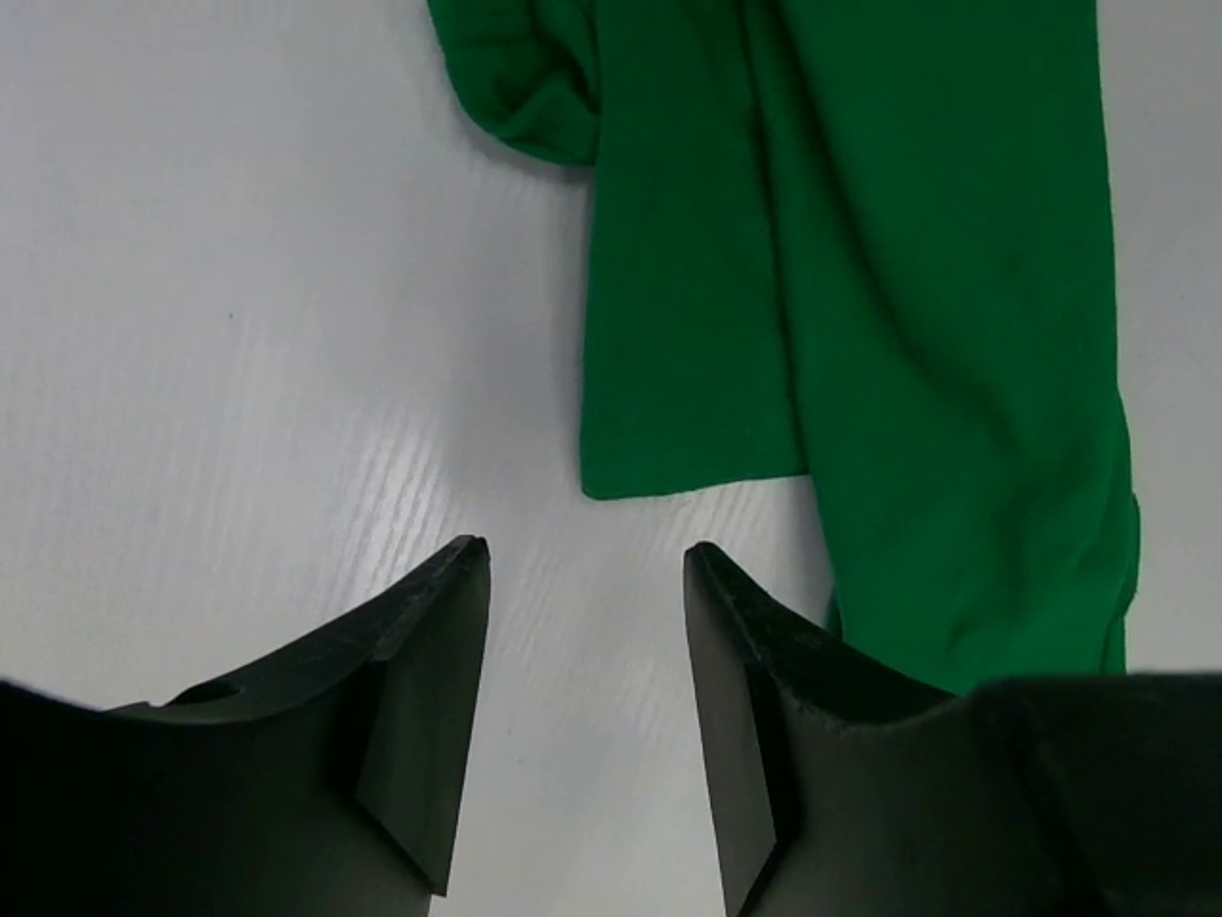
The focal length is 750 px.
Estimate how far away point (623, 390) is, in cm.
20.8
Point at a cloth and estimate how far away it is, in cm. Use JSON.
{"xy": [854, 272], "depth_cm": 20.3}
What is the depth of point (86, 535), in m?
0.206
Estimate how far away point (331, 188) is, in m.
0.192
